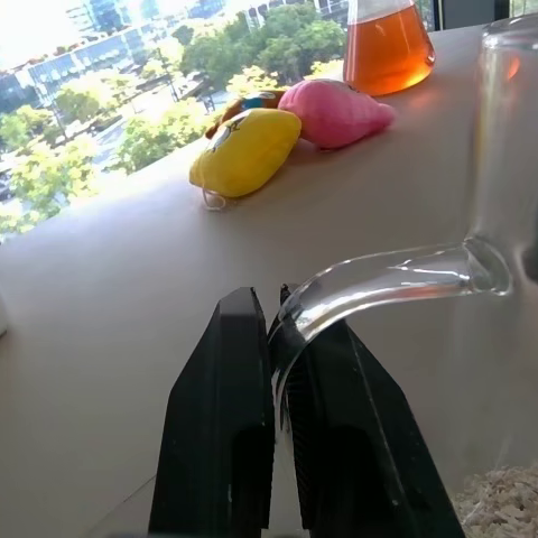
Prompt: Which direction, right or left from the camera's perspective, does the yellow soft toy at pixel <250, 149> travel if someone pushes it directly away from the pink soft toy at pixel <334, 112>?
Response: left

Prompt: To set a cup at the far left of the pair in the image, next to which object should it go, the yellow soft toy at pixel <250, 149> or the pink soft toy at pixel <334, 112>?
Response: the yellow soft toy

